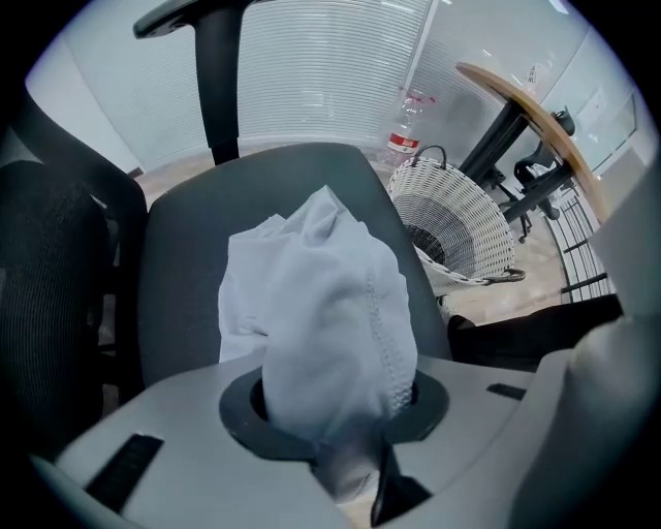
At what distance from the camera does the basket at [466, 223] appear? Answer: 0.474 metres.
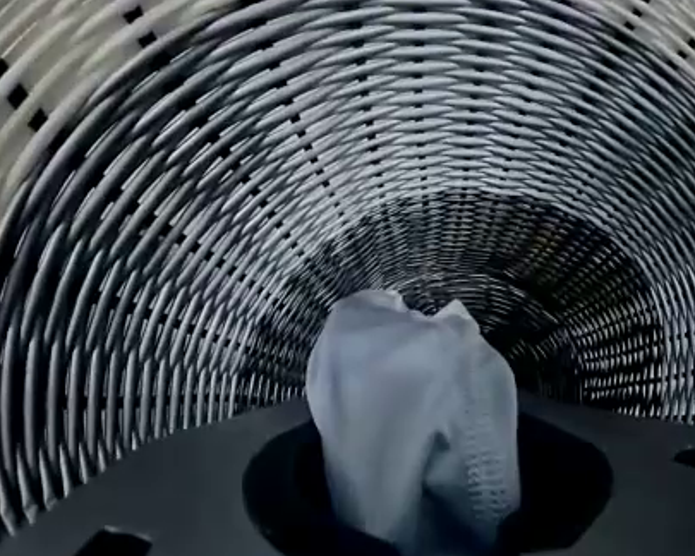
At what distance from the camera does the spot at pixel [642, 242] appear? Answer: 0.130 metres.
